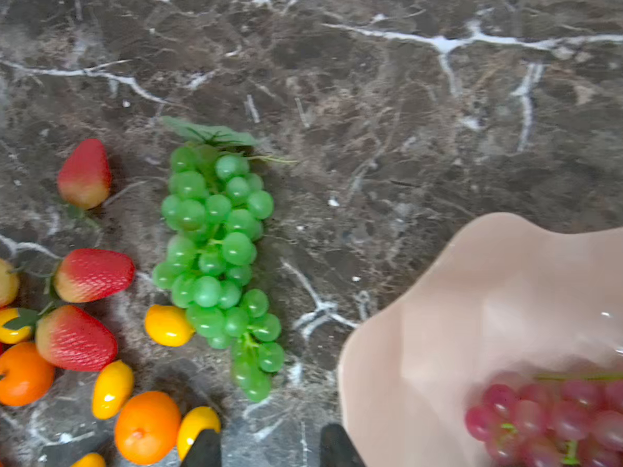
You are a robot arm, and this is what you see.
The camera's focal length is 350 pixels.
foreground pick, the fruit bowl vs the green leaf at (217,135) = the fruit bowl
the tangerine at (148,423) grip opening = 4.1cm
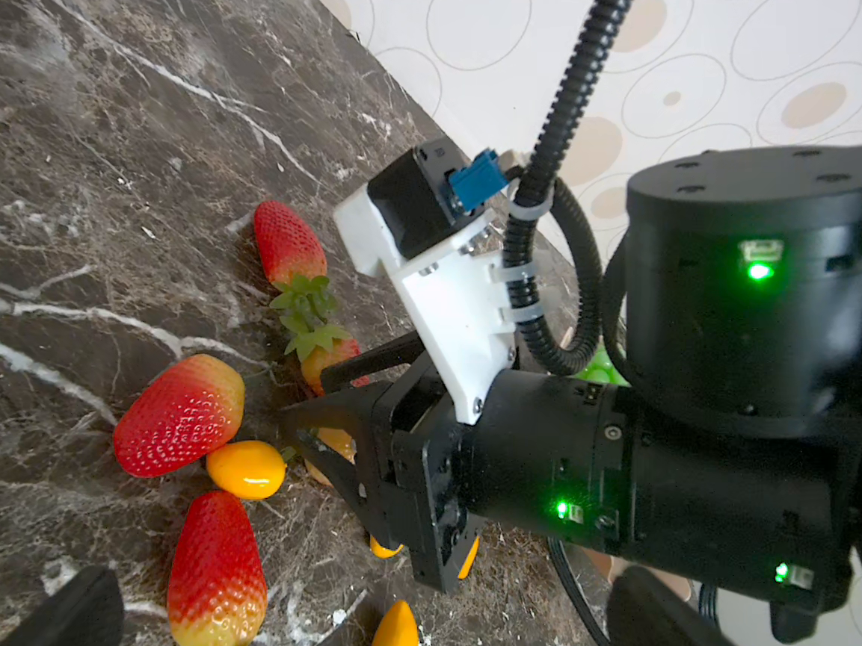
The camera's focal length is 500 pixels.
the strawberry at (182,419) grip opening = 3.7cm
